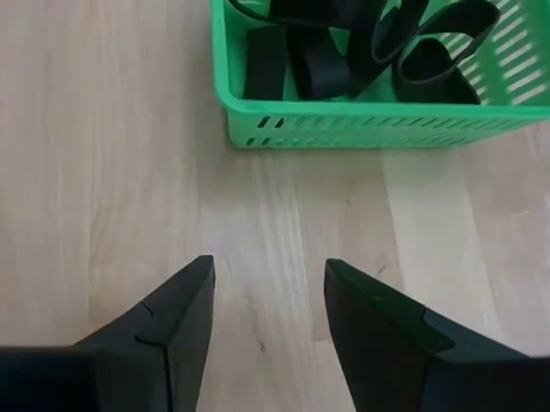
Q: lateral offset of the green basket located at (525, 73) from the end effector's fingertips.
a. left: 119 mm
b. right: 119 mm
b.
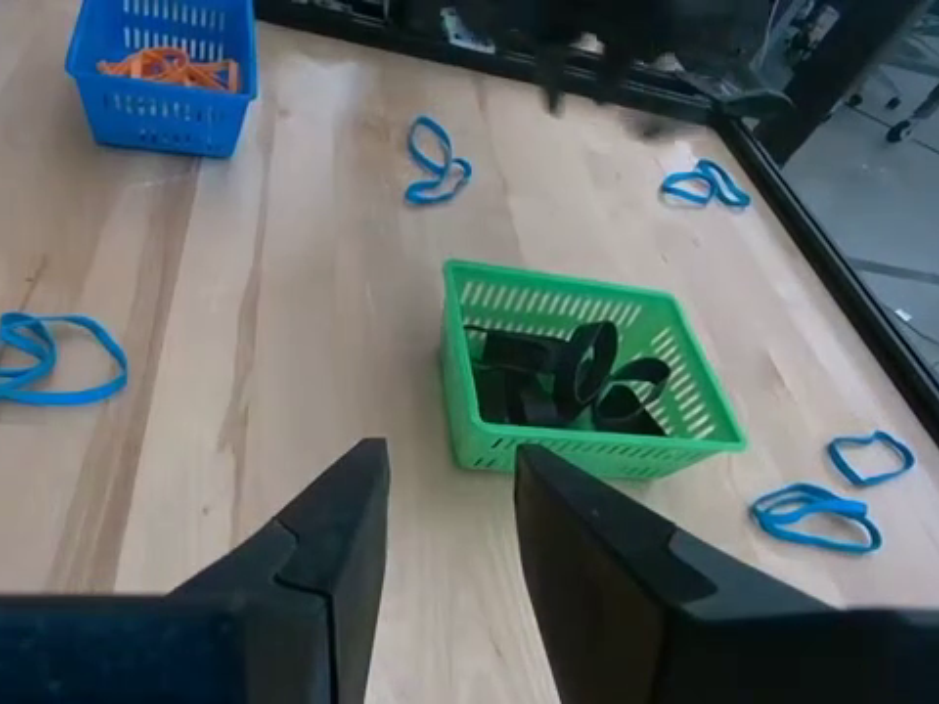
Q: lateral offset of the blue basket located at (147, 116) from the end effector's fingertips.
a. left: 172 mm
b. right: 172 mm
a.
